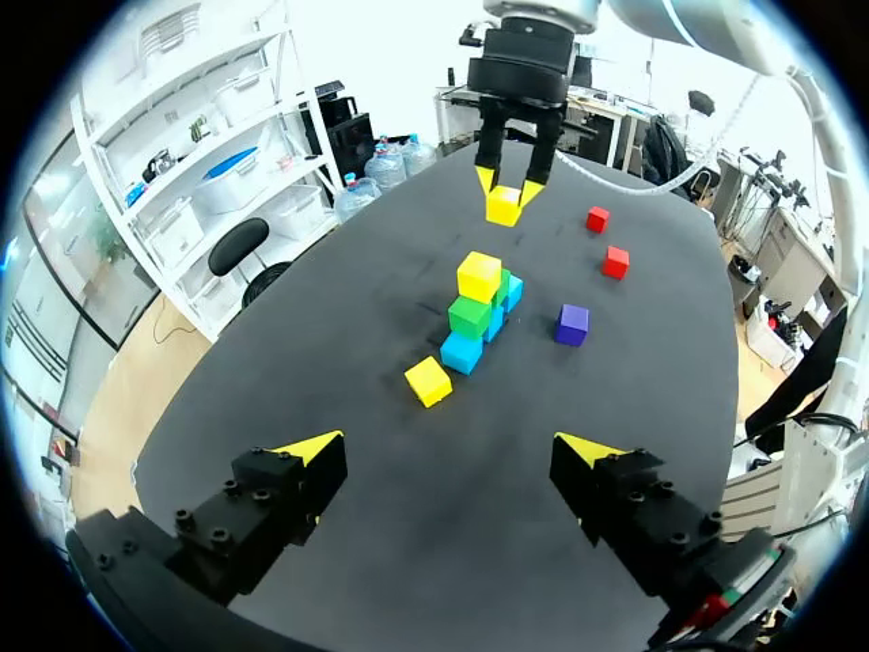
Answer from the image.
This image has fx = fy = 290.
Input: Packing a shelf left to right in the order shown in the photo, does the purple cube at (572, 326) go in before or after the yellow cube at (427, 379)?
A. before B. after
Output: B. after
Input: When passing the purple cube at (572, 326) over to the yellow cube at (427, 379), does the object travel rightward in the photo?
A. yes B. no
Output: B. no
